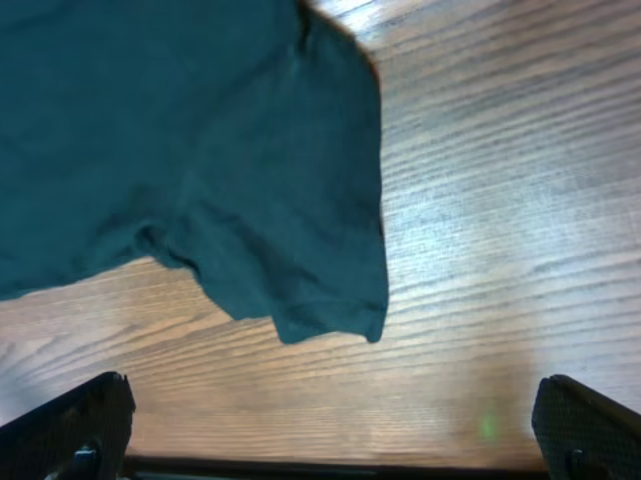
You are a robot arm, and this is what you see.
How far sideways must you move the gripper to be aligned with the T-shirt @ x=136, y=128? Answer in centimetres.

left 10.4 cm

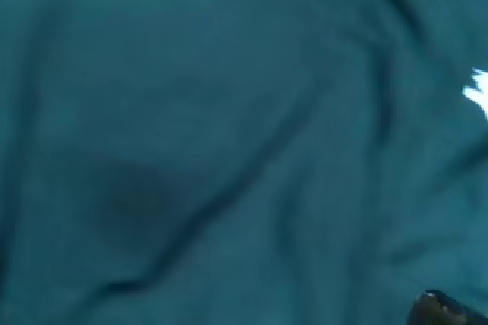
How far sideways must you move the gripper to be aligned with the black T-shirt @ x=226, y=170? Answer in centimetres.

right 1.1 cm

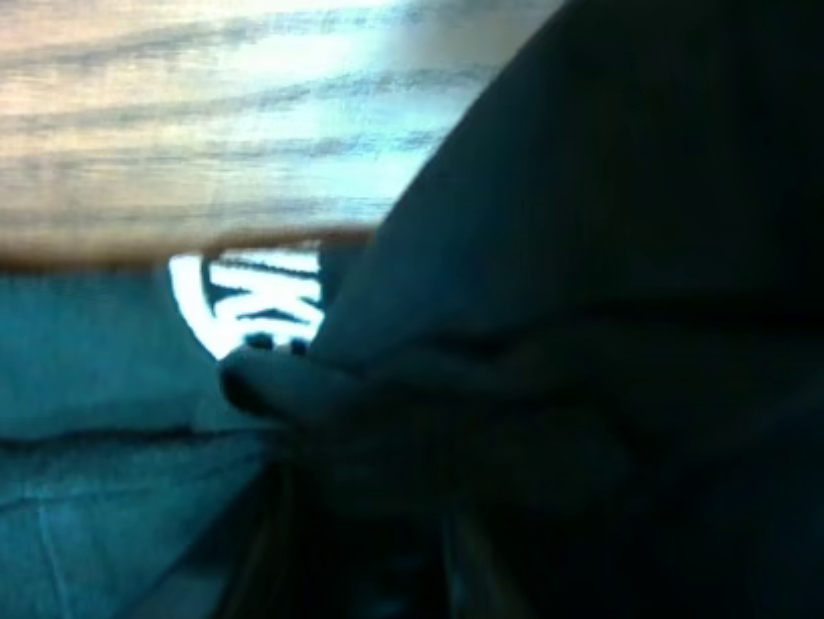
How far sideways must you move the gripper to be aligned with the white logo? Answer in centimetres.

left 1.7 cm

